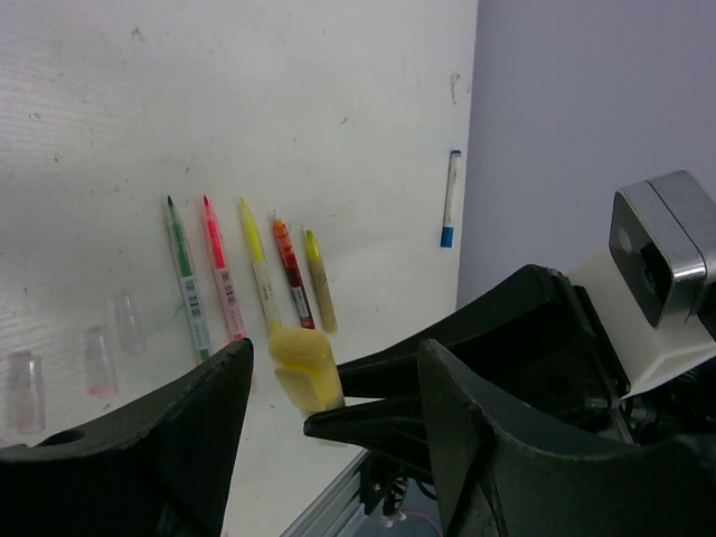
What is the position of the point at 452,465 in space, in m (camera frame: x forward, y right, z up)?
(0.099, 0.020, -0.044)

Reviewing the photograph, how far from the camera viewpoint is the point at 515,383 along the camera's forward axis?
0.556 feet

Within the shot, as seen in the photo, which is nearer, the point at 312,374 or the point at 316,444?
the point at 312,374

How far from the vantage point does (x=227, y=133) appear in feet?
0.884

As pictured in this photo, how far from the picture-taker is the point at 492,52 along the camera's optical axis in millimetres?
708

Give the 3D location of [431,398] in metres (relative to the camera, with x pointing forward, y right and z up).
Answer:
(0.123, 0.019, -0.036)

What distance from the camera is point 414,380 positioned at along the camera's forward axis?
20.3cm

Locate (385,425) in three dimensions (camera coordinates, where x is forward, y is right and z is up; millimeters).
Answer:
(188, 9, -66)

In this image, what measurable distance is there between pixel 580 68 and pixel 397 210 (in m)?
0.404

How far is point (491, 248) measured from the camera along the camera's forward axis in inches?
30.18

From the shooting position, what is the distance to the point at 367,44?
399 millimetres

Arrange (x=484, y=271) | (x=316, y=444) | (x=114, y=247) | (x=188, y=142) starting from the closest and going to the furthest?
(x=114, y=247) → (x=188, y=142) → (x=316, y=444) → (x=484, y=271)

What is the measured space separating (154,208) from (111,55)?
0.244 ft

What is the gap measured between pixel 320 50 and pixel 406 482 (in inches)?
20.07

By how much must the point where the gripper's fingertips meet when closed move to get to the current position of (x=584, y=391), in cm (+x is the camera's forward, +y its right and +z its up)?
(0.2, 8.5, -1.7)

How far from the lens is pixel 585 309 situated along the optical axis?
18.2 centimetres

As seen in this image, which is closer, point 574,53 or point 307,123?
point 307,123

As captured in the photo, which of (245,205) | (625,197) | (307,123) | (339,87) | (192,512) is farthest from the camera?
(339,87)

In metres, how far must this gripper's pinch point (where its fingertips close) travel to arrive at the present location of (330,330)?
0.249

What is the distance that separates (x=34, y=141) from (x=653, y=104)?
0.731 m

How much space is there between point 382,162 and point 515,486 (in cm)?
41.7

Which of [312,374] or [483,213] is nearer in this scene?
[312,374]

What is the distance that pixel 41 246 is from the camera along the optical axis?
0.187 metres

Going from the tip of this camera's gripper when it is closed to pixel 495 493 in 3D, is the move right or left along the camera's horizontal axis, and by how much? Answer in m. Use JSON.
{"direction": "right", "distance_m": 0.029}

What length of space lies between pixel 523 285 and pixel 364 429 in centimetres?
9.3

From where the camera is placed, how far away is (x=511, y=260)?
75.4 centimetres

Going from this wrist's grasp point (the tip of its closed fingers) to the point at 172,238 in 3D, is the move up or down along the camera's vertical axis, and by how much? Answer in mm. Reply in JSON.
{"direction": "up", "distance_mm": 43}
